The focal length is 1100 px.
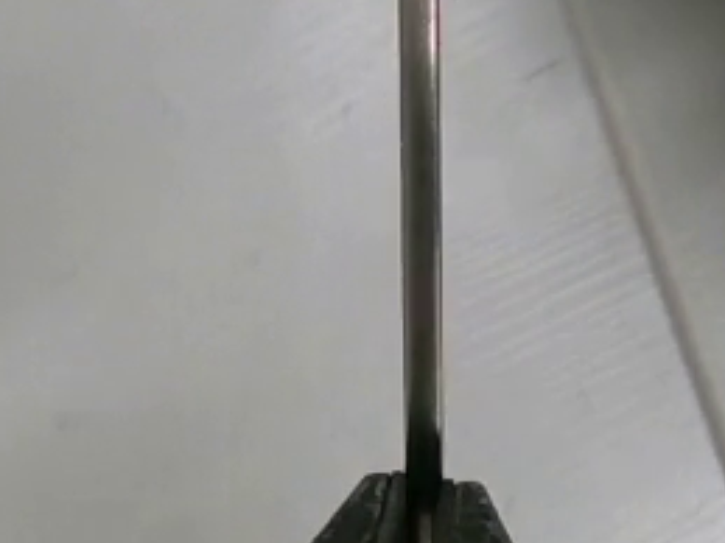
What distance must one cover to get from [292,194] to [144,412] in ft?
0.219

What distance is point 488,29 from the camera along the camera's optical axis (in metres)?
0.286

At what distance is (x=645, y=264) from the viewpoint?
11.47 inches

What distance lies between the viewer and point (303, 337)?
28.4cm

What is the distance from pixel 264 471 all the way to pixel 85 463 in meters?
0.045

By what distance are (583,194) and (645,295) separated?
0.032 meters

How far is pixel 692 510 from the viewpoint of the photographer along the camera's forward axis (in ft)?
0.964

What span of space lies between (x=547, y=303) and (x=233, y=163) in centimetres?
8.8

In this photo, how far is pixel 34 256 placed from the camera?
0.278 m

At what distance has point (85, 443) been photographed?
11.03 inches

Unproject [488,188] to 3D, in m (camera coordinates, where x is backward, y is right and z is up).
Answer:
(-0.287, 0.033, 0.021)

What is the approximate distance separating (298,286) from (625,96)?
0.326 feet

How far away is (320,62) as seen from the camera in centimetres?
28.3

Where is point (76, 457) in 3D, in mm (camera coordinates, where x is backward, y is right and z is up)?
(-280, -72, -47)

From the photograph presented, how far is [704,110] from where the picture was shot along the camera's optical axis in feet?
0.956

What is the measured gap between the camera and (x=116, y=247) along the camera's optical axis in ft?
0.918

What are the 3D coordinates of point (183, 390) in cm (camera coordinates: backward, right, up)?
(-28.2, -4.5, -3.1)

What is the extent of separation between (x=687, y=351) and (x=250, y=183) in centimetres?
12.5
